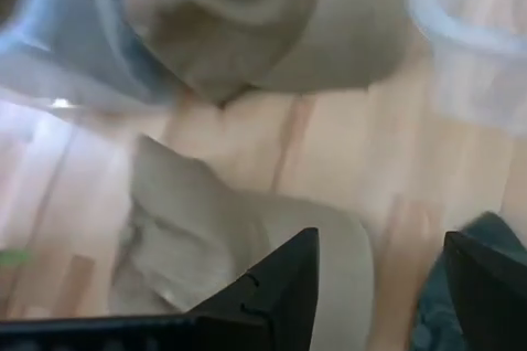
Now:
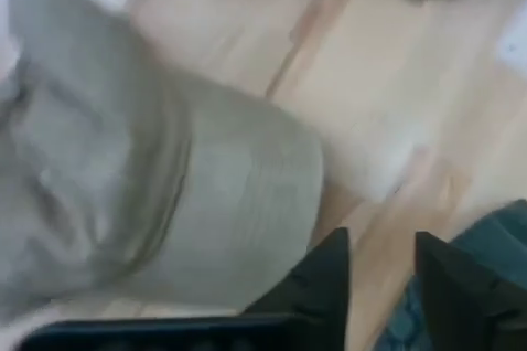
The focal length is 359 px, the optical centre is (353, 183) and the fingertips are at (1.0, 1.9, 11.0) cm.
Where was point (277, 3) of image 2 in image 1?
[263, 120]
